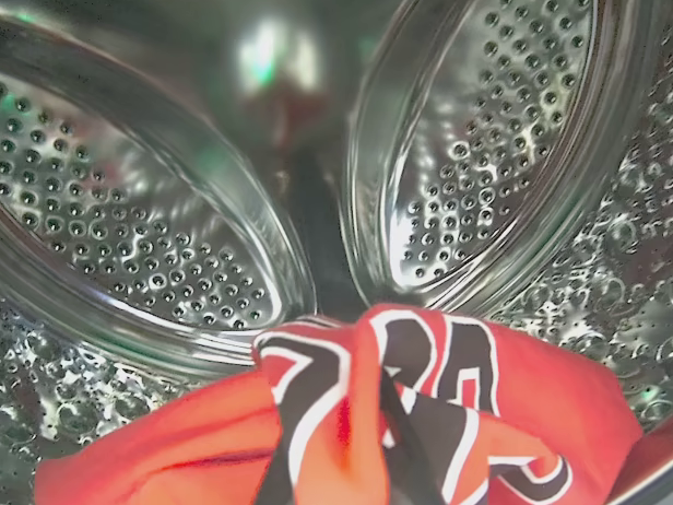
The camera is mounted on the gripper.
How far away from the viewer does the spot at pixel (117,200) sit, in centimetres? Leave out the unit. Answer: 38.2
Quick check: how far is the spot at pixel (117,200) from the spot at pixel (248,7), in centimetres? Leave out the unit. Answer: 15.8
Can you tell how far the spot at pixel (6,196) is from the camera, in centimetres? Leave out the unit. Answer: 36.2
Say the depth of the spot at pixel (197,288). Give it in centimetres. Leave out the unit. Answer: 39.4
What's the depth of the spot at pixel (39,53) in this frame, in centimetres? Leave out the unit. Answer: 35.5
Quick one: depth of the spot at pixel (11,114), in centimetres? Leave out the unit. Answer: 35.2
Work out how far the spot at pixel (248,7) is from the camera's viewpoint. Give it in centimetres. Leave out the unit. Answer: 33.7
